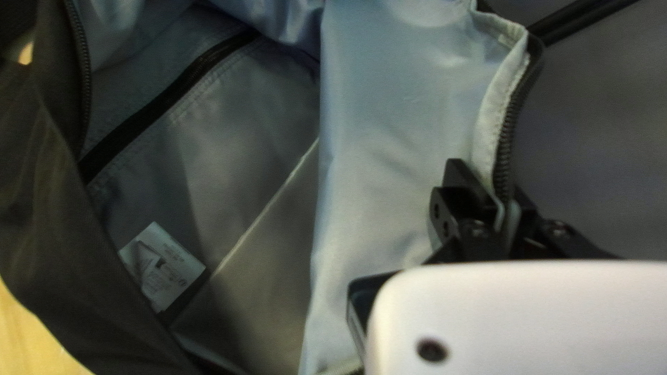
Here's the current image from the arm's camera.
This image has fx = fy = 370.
Prompt: checking depth order, point column 520, row 288 or the open backpack at column 389, row 125 nearer the camera?
Response: Point column 520, row 288.

Prompt: Is it more than 1 in from the camera to point column 380, row 349?
Response: Yes.

Prompt: Checking: how far is point column 627, row 64 from my camera right now? Roughly is fine.
Response: About 21 in.

Prompt: Along the viewing direction, how far away is point column 520, row 247? Roughly is fine.
Response: About 5 in.

Prompt: How far into the scene is point column 617, row 310, counting from the camera? Roughly is fine.
Response: About 3 in.

